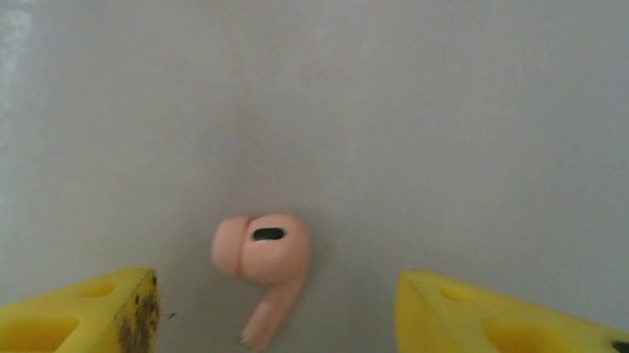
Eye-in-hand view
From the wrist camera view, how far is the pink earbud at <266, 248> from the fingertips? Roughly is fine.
Approx. 1 cm
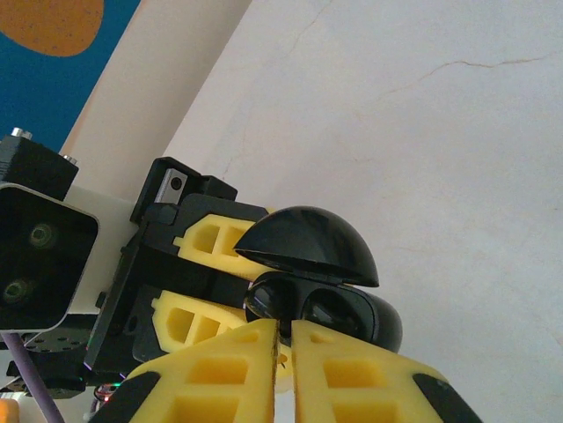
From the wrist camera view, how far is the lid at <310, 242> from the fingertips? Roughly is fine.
Approx. 3 cm
